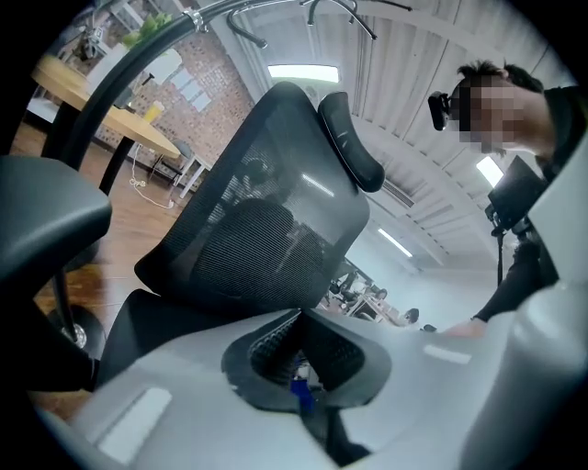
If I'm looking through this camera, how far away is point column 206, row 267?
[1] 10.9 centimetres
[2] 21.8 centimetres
[2] 21.8 centimetres
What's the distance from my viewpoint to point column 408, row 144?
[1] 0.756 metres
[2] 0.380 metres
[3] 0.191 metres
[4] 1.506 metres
[4] 1.506 metres
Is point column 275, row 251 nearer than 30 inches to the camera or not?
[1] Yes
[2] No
[1] Yes
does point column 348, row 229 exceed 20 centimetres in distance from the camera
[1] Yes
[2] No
[1] Yes
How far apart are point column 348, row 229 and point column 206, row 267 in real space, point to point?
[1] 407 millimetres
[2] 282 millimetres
[1] 407 millimetres
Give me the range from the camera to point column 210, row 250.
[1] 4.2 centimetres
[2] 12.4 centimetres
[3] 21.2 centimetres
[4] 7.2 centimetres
[3] 21.2 centimetres
